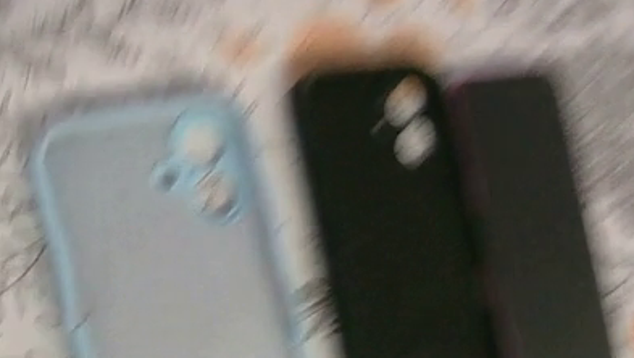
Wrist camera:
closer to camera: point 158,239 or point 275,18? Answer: Point 158,239
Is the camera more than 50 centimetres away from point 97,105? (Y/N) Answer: N
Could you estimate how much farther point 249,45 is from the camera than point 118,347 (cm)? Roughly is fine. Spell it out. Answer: Five centimetres
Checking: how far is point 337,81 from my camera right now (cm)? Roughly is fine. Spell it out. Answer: Twenty-seven centimetres
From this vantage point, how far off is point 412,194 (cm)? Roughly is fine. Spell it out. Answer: Twenty-nine centimetres
